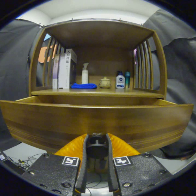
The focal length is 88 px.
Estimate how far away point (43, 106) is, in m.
0.13
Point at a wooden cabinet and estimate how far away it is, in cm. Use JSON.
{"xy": [96, 68], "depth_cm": 59.8}
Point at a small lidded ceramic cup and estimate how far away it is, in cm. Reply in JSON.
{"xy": [104, 81], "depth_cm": 53.7}
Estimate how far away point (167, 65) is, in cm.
67.5
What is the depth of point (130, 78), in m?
0.61
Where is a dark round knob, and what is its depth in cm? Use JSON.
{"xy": [97, 145], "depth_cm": 9.6}
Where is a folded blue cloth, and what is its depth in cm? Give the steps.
Position in the image: (83, 86)
Edge pixels: (70, 86), (97, 86)
Size in the image = 97 - 70 = 27 px
Actual size ≈ 14.6 cm
Depth = focal length · actual size / size in the image = 88 · 14.6 / 27 = 47.6 cm
